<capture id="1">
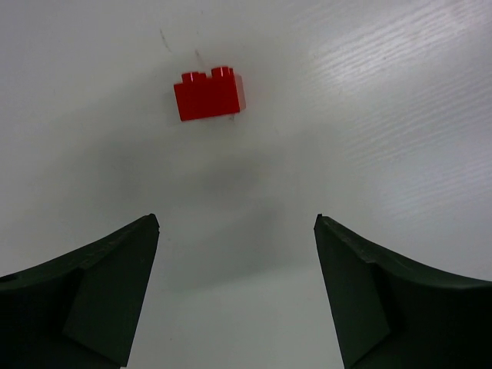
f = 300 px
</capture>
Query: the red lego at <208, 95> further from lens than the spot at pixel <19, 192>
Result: Nope
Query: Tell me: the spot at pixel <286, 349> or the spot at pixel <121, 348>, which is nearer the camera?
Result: The spot at pixel <121, 348>
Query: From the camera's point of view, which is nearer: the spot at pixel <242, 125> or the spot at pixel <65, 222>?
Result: The spot at pixel <242, 125>
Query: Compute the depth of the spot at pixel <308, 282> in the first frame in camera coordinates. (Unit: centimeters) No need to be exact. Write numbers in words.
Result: Twenty-one centimetres
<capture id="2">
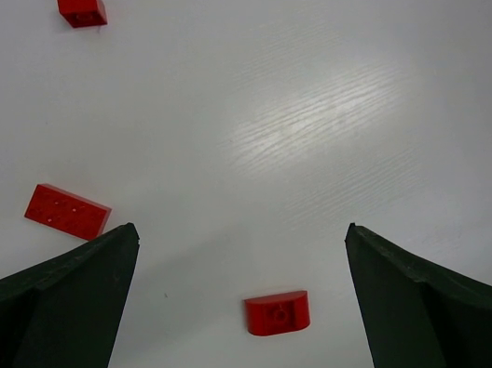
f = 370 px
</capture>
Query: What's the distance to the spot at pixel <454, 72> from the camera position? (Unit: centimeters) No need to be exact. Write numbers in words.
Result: Thirty-eight centimetres
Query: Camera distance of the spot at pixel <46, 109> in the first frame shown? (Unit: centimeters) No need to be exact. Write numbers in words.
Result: Nineteen centimetres
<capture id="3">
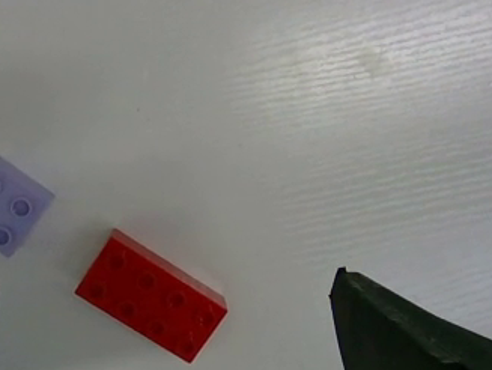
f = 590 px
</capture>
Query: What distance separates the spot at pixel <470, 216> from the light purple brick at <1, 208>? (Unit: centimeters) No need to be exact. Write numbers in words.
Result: Twenty-two centimetres
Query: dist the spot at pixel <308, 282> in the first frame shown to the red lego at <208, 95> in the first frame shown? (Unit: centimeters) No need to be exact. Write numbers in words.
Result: Fourteen centimetres
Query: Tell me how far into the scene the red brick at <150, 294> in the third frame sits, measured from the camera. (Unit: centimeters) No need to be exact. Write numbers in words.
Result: Twenty-six centimetres
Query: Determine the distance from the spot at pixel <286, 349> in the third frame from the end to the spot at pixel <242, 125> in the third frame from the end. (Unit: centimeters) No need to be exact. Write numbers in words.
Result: Eighteen centimetres
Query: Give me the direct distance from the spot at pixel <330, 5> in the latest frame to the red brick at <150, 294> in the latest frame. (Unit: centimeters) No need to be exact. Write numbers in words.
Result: Fifteen centimetres
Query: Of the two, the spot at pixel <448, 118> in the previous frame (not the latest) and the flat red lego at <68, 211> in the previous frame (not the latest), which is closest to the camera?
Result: The flat red lego at <68, 211> in the previous frame (not the latest)
